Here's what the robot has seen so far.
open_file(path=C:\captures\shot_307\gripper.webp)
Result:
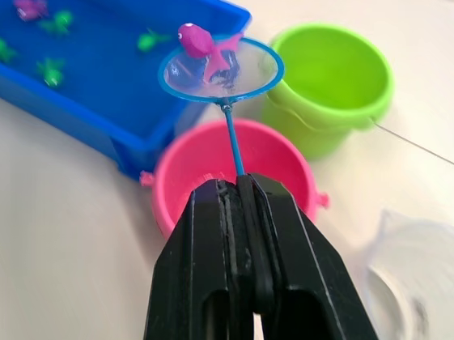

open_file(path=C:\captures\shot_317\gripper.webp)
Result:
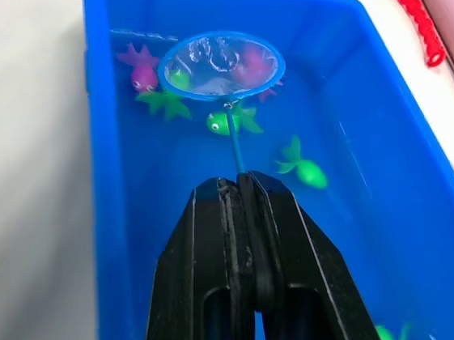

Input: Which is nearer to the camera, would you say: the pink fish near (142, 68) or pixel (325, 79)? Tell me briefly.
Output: The pink fish near (142, 68), by the look of it.
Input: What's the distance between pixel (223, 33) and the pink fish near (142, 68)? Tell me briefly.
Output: About 5.6 cm apart.
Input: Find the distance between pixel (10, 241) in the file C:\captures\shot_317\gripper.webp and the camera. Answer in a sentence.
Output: The depth is 15.2 cm.
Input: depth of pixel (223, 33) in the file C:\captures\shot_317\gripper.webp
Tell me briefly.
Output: Estimated at 19.8 cm.
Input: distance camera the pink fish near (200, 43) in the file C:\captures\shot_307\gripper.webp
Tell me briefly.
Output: 20.1 cm or so.
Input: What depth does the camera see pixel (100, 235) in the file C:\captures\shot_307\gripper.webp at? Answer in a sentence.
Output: The depth is 28.2 cm.
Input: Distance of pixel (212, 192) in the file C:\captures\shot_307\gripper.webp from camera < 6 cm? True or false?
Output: false
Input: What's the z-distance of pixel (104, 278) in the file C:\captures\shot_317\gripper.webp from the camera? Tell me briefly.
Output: Somewhere near 10.0 cm.
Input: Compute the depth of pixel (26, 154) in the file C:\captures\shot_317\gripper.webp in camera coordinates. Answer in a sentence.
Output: It's about 17.1 cm away.
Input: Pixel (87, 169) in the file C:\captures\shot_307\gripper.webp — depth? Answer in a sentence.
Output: I'd estimate 30.8 cm.
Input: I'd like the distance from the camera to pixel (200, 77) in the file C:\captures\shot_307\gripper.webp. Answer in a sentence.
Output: I'd say 19.5 cm.
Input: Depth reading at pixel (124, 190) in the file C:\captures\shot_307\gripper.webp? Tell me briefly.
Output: About 30.1 cm.
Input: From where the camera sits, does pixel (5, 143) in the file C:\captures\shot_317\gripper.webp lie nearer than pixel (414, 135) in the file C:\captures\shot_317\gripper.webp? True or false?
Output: true
